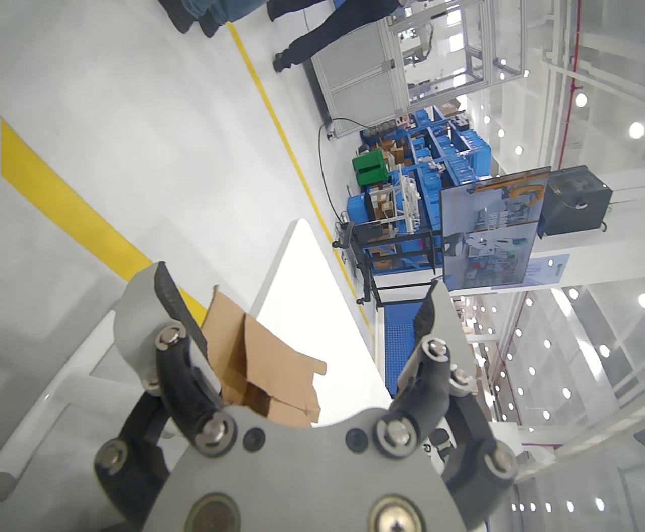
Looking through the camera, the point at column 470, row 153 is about 3.70 m away.
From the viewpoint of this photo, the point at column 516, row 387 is 5.34 m away.
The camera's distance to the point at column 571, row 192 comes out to 2.60 m.
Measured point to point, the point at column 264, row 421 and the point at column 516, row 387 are 7.69 m apart.
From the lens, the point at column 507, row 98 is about 4.80 m away.
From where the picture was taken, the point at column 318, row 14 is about 2.81 m away.
